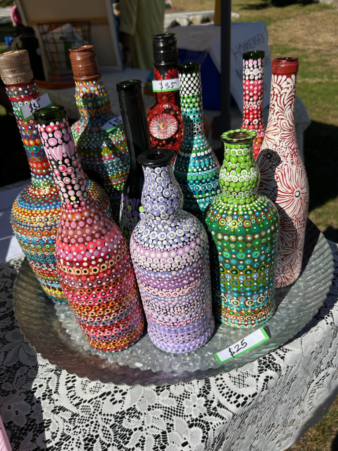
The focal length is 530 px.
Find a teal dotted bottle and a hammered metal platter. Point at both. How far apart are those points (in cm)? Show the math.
Teal dotted bottle: at (243, 239), depth: about 61.2 cm
Hammered metal platter: at (145, 354), depth: about 67.1 cm
Offset across the image: about 18.9 cm
Depth offset = 67.1 - 61.2 = 5.9 cm
Straight-line distance = sqrt(offset across the image^2 + depth offset^2) = sqrt(18.9^2 + 5.9^2) = 19.8 cm
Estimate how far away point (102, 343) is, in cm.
66.8
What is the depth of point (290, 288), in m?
0.744
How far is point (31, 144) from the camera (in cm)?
64.6
